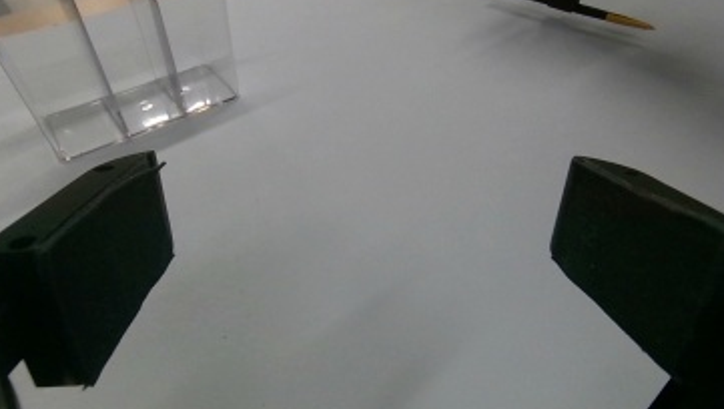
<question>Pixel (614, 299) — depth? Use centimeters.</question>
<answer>8.2 cm.</answer>
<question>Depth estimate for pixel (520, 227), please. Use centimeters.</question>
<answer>25.2 cm.</answer>
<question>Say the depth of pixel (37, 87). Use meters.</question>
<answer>0.228 m.</answer>
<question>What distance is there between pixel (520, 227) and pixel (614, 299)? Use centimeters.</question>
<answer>17.5 cm.</answer>
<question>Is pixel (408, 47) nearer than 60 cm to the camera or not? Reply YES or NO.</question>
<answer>YES.</answer>
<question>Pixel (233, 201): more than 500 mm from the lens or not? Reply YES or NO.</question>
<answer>NO.</answer>
